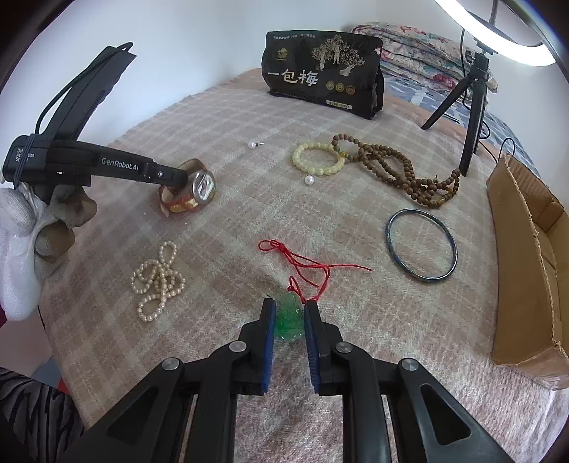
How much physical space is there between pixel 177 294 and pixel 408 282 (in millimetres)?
164

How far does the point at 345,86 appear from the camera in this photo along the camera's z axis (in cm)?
27.7

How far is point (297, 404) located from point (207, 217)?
0.516 feet

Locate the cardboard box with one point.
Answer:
[526, 270]

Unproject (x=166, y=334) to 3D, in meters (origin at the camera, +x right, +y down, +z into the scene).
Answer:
(-0.081, 0.058, 0.124)

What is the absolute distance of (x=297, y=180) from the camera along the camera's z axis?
0.656 feet

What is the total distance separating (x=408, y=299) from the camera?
12.9cm

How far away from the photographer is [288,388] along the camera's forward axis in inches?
4.13

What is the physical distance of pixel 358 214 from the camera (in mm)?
173

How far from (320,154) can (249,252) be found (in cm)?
14.3

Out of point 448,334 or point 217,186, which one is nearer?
point 448,334

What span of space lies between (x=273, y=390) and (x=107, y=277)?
0.17m

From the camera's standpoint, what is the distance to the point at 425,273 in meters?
0.14

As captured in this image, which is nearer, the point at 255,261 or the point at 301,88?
the point at 255,261

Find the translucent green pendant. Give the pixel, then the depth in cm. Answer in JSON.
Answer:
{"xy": [289, 315], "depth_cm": 12.0}

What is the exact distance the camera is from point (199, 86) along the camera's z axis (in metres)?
0.42

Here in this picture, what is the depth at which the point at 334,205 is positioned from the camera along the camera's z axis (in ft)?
0.59

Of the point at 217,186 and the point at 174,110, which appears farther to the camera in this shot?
the point at 174,110

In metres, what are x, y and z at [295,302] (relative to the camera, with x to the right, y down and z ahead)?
(0.006, 0.033, 0.129)
